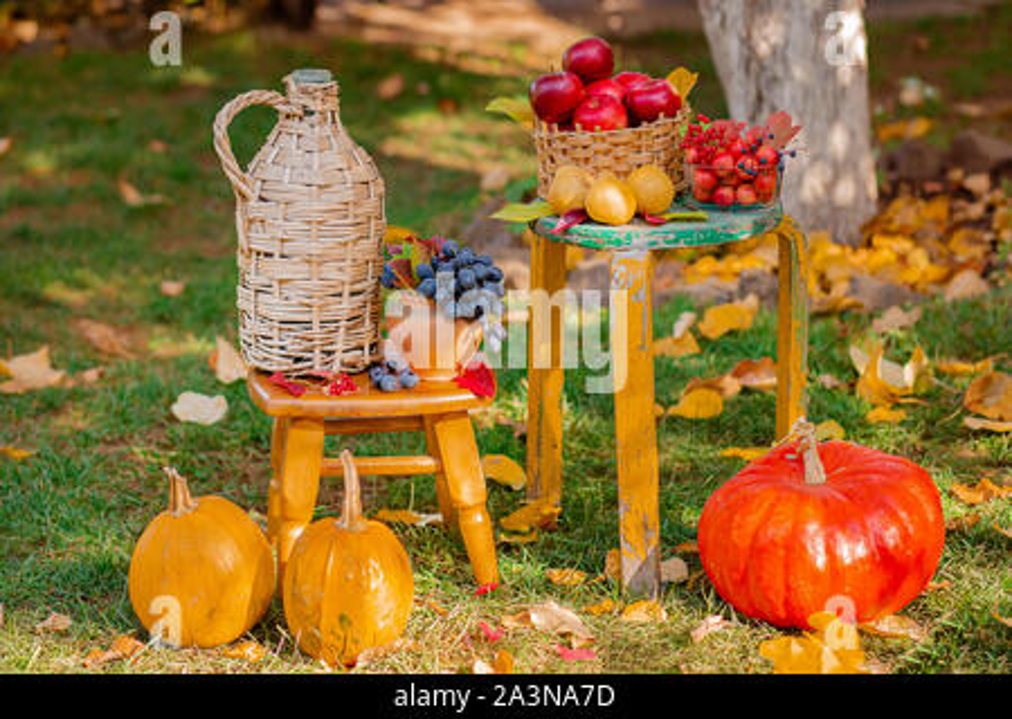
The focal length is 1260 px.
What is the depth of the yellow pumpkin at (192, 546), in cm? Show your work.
Opposite edges: (172, 467), (172, 646)
True span ≈ 36.3 cm
Apparent span = 646 - 467 = 179 px
Depth = focal length × true span / apparent span = 1260 × 36.3 / 179 = 255.5 cm
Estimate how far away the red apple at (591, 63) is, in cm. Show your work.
Opposite edges: (562, 60), (614, 60)
True span ≈ 11.8 cm
Apparent span = 614 - 562 = 52 px
Depth = focal length × true span / apparent span = 1260 × 11.8 / 52 = 285.9 cm
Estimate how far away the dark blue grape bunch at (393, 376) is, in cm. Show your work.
Opposite edges: (370, 382), (417, 375)
True span ≈ 10.1 cm
Apparent span = √((417 - 370)² + (382 - 375)²) = 48 px
Depth = focal length × true span / apparent span = 1260 × 10.1 / 48 = 265.1 cm
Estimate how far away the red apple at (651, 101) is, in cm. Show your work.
Opposite edges: (626, 108), (679, 94)
True span ≈ 11.8 cm
Apparent span = √((679 - 626)² + (108 - 94)²) = 55 px
Depth = focal length × true span / apparent span = 1260 × 11.8 / 55 = 270.3 cm
